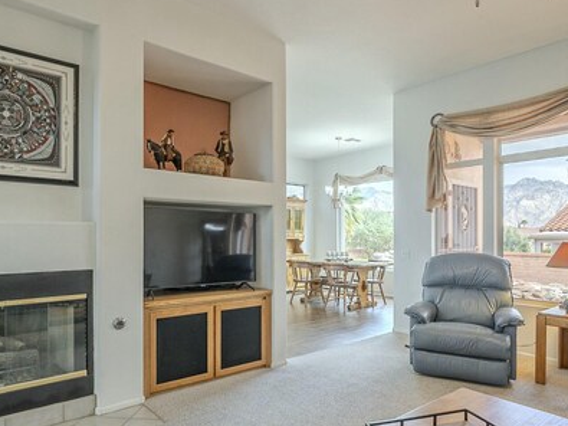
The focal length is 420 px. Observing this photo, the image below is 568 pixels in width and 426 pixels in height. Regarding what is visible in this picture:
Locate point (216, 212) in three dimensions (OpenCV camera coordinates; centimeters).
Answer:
(-61, 0, 382)

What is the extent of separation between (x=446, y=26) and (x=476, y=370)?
3.03m

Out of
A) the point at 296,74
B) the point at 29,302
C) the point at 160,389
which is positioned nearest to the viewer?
the point at 29,302

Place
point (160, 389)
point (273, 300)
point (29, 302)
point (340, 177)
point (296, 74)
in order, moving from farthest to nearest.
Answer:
point (340, 177), point (296, 74), point (273, 300), point (160, 389), point (29, 302)

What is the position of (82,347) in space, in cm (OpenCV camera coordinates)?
(-142, 95, 293)

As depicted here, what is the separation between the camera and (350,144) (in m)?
8.62

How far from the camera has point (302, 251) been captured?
32.5 ft

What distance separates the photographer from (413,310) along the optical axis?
387cm

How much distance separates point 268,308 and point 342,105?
11.4 feet

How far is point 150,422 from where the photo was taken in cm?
278

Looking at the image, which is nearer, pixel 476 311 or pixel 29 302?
pixel 29 302

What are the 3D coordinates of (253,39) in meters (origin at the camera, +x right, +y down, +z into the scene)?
(-0.28, -1.60, 3.93)

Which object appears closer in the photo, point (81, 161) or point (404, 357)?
point (81, 161)

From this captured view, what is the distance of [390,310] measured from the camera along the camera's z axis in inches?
272

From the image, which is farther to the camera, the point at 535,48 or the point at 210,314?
the point at 535,48

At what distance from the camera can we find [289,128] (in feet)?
24.4

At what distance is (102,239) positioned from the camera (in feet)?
9.85

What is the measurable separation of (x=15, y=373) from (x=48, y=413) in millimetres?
342

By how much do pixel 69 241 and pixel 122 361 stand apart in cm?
96

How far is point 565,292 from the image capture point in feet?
13.9

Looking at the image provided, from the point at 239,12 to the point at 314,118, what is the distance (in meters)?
3.31

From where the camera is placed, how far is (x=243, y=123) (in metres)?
4.35

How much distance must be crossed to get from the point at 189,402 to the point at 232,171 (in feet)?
7.34
